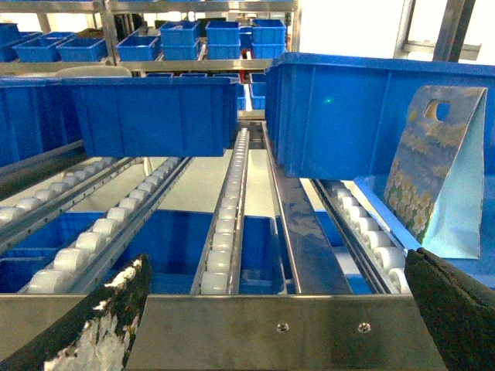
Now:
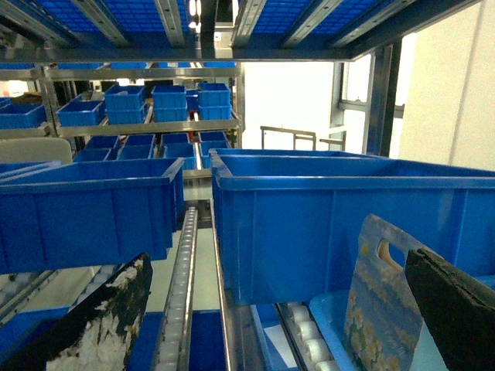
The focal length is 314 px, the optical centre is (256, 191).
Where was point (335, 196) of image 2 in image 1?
[389, 78]
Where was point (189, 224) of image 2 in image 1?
[242, 139]
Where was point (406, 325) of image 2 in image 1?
[442, 160]
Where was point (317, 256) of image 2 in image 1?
[365, 138]
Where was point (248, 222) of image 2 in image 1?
[305, 98]
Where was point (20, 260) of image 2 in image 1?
[103, 146]
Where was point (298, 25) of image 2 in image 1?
out of view
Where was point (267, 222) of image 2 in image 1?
[322, 99]
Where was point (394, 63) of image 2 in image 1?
out of view
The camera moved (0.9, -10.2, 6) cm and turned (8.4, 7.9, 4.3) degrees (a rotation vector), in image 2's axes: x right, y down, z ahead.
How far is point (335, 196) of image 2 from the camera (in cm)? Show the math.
Match in image 1: (389, 78)
Lens distortion: small
With the camera's turn undone = (389, 78) rotated by (-8.4, -7.9, -4.3) degrees = (330, 124)
Disparity in y = 124 - 196 = -72 px
Pixels from centre = 124 - 191 = -67 px
Depth = (focal length * move down - pixels from centre * move ahead) / disparity = (314 * (-10.2) - (-67) * 6) / (-72) = (-3202.8 - (-402)) / (-72) = -2800.8 / (-72) = 38.9 cm
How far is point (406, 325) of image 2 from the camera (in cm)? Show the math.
Match in image 1: (442, 160)
Lens distortion: small
With the camera's turn undone = (442, 160) rotated by (-8.4, -7.9, -4.3) degrees = (386, 195)
Disparity in y = 195 - 325 = -130 px
Pixels from centre = 195 - 191 = 4 px
Depth = (focal length * move down - pixels from centre * move ahead) / disparity = (314 * (-10.2) - 4 * 6) / (-130) = (-3202.8 - 24) / (-130) = -3226.8 / (-130) = 24.8 cm
